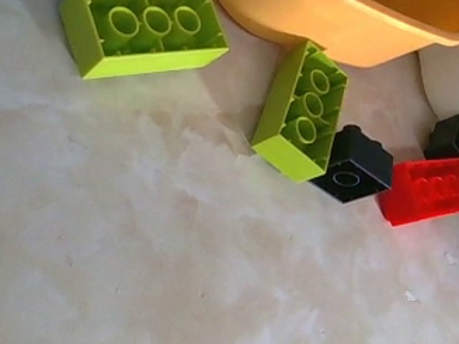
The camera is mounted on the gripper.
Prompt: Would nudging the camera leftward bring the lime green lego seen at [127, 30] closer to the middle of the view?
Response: yes

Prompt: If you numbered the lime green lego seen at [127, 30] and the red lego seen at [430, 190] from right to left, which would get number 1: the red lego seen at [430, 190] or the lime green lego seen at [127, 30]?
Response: the red lego

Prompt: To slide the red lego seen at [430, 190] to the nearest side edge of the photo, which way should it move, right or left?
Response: right

